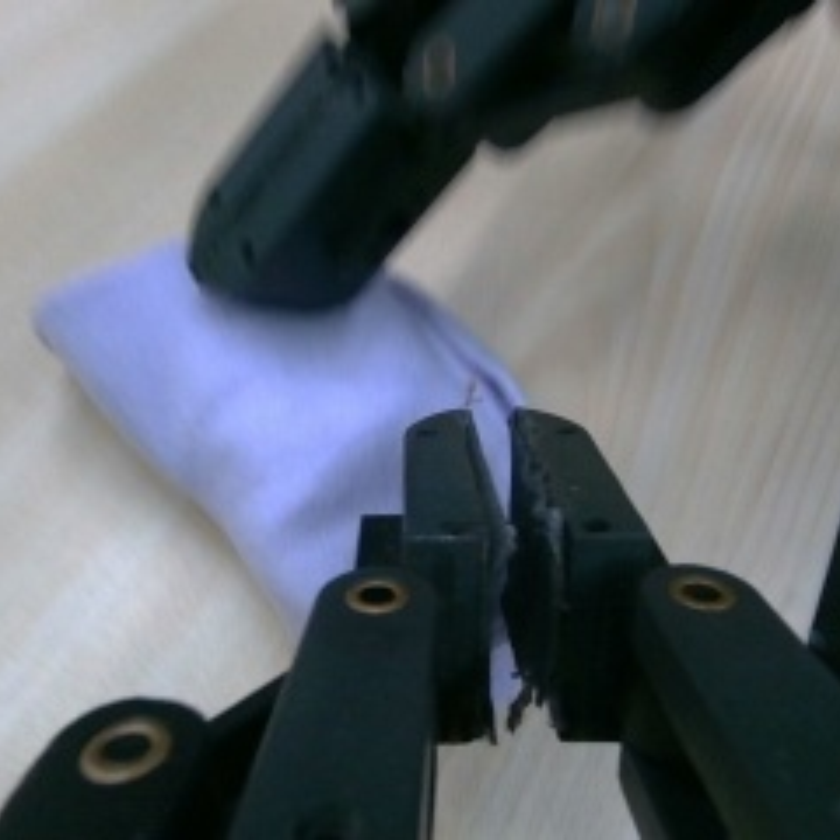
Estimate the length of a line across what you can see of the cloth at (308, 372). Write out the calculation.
Real span ~ 4.6 cm
Edges: (176, 485), (411, 286)
Apparent span = sqrt((411 - 176)**2 + (485 - 286)**2) = 308 px
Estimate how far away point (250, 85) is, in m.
0.192
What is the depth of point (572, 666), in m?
0.075
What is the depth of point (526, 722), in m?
0.128
